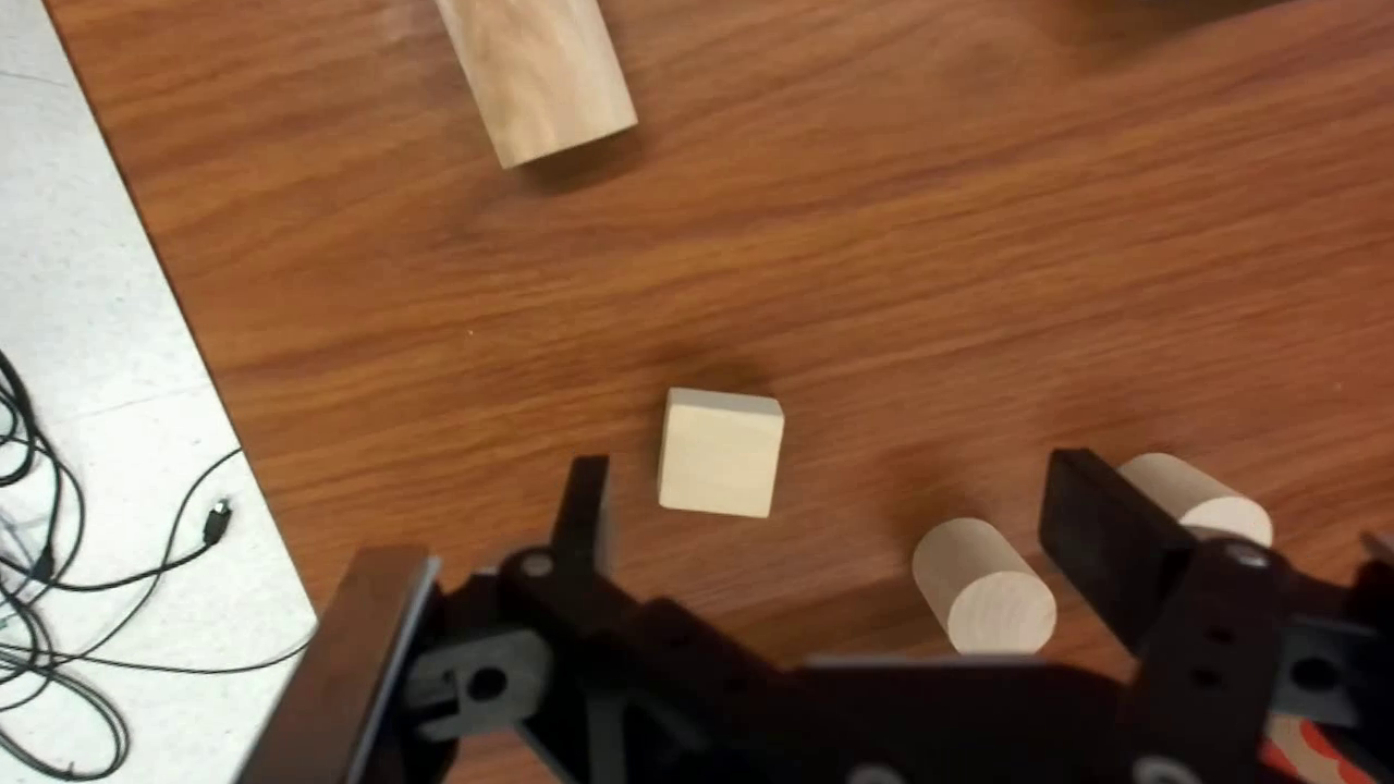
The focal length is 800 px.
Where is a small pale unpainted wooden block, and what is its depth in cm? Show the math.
Pixel: (721, 455)
Edges: (714, 512), (727, 393)
Apparent size = sqrt((727 - 714)^2 + (512 - 393)^2) = 120 px
True size: about 3.2 cm
Depth = focal length * true size / apparent size = 800 * 3.2 / 120 = 21.3 cm
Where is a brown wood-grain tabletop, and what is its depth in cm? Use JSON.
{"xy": [925, 252], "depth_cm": 20.9}
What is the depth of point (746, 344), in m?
0.21
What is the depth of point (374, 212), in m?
0.20
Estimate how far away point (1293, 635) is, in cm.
11.1
